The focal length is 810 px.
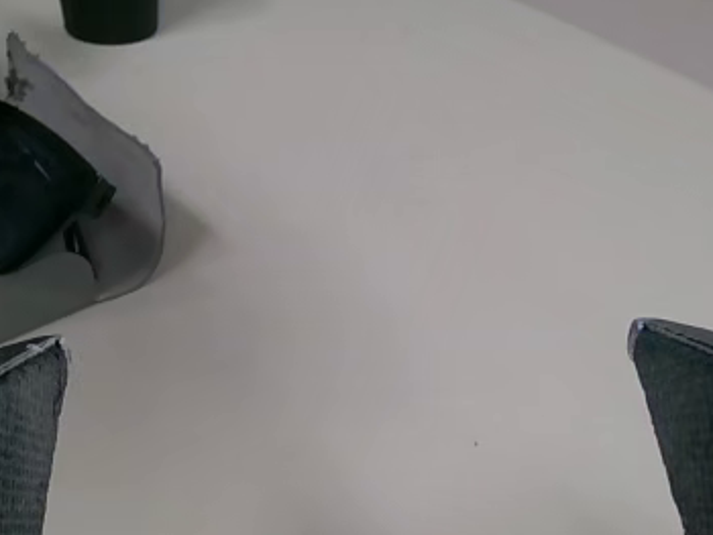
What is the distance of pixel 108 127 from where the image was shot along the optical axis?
33.2 centimetres

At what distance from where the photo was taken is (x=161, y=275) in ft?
1.05

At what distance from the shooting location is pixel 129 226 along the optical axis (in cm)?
30.3

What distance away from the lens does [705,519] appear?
0.288ft

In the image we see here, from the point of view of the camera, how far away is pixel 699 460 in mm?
90

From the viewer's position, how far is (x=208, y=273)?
32.3cm

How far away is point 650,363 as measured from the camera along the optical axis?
10.3 centimetres

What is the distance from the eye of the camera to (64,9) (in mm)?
496
